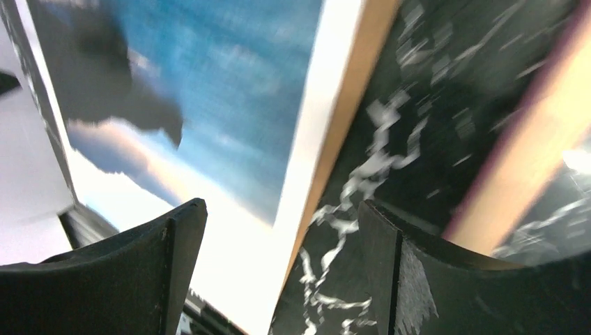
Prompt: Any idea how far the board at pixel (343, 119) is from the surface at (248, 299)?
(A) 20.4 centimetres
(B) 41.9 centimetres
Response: (A) 20.4 centimetres

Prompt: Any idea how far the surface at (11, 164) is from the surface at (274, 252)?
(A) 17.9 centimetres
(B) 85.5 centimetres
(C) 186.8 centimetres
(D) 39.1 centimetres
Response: (D) 39.1 centimetres

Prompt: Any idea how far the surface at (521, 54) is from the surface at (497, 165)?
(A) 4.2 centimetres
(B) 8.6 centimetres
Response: (A) 4.2 centimetres

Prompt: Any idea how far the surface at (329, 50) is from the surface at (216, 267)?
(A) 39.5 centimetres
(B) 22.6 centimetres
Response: (B) 22.6 centimetres

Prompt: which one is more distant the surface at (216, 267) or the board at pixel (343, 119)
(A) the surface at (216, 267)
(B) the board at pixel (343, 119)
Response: (A) the surface at (216, 267)

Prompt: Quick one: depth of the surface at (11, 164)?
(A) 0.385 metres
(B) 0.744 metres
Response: (A) 0.385 metres

